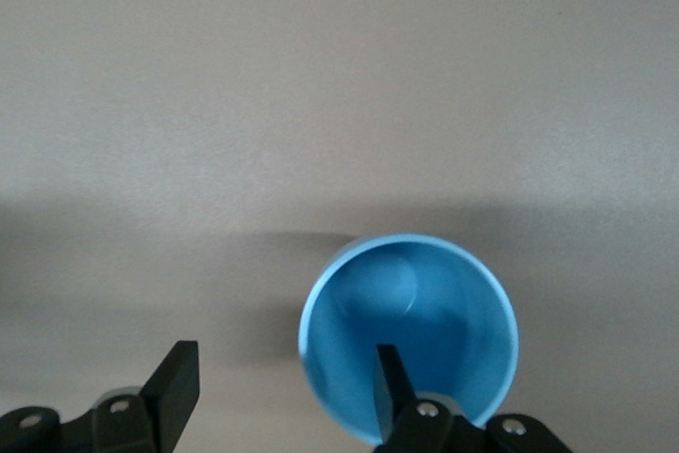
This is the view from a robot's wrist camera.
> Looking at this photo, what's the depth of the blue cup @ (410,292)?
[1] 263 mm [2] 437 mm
[1] 263 mm
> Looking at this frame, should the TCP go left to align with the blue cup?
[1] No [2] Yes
[1] No
